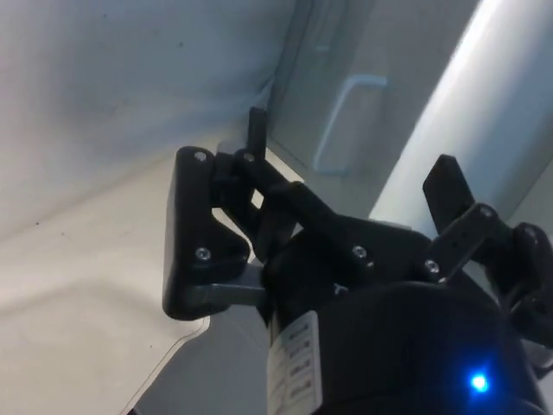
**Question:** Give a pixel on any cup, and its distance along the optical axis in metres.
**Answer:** I'd need a view that shows the cup, and this one doesn't.

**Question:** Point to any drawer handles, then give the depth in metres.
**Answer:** (331, 122), 0.564 m

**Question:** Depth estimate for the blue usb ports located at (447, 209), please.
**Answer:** This photo doesn't show any blue usb ports.

